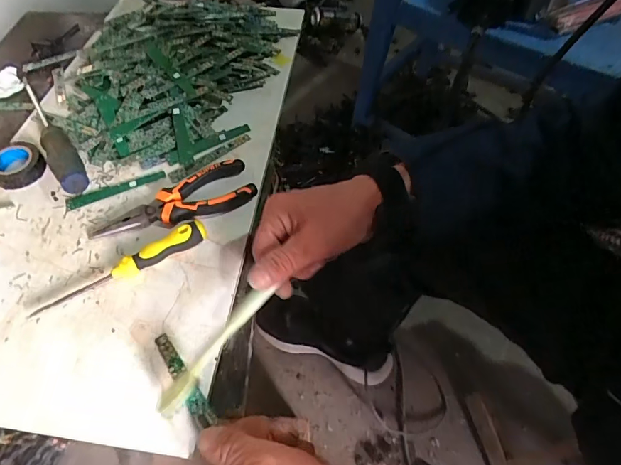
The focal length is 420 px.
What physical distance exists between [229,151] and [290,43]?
201 mm

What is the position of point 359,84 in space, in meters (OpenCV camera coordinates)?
(0.117, -0.361, 0.992)

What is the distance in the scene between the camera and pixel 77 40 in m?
0.543

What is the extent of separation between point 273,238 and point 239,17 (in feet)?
1.242

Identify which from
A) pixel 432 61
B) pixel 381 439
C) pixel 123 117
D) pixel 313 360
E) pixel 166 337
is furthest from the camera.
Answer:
pixel 432 61

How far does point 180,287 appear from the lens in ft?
1.212

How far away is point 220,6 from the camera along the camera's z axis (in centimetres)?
56.3

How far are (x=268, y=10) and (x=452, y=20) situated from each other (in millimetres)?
284

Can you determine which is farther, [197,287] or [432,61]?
[432,61]

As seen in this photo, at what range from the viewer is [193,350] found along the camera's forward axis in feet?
1.107

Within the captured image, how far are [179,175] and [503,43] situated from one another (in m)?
0.471

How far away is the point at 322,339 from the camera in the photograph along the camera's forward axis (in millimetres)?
683

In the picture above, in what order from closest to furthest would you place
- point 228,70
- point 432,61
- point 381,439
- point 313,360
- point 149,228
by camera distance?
point 149,228 < point 228,70 < point 381,439 < point 313,360 < point 432,61

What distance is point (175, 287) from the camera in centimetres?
36.9

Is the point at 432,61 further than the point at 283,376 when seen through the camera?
Yes

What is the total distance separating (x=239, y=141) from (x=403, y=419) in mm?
537

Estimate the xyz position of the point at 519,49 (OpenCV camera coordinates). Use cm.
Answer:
(28.7, -25.3, 56.2)

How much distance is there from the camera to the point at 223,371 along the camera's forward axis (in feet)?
1.101

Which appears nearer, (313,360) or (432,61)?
(313,360)

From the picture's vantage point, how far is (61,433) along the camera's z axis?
12.00 inches

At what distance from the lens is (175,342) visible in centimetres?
34.1

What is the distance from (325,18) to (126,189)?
854 millimetres

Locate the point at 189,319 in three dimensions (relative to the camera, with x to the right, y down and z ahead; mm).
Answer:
(-103, 72, 353)
